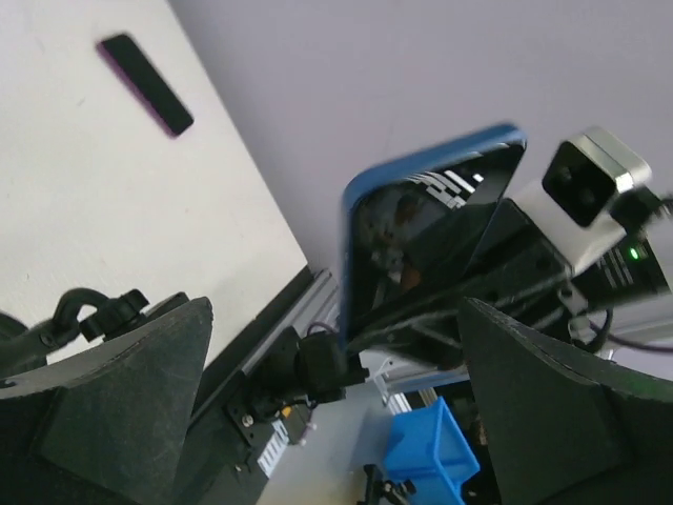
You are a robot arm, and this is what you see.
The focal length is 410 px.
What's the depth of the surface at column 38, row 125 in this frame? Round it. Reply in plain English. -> Along the camera's viewing axis, the surface at column 38, row 125 is 17 inches out.
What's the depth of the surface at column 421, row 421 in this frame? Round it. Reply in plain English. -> Along the camera's viewing axis, the surface at column 421, row 421 is 32 inches out.
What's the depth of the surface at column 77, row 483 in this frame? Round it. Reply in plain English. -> Along the camera's viewing axis, the surface at column 77, row 483 is 3 inches out.
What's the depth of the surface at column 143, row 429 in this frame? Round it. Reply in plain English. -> Along the camera's viewing axis, the surface at column 143, row 429 is 4 inches out.
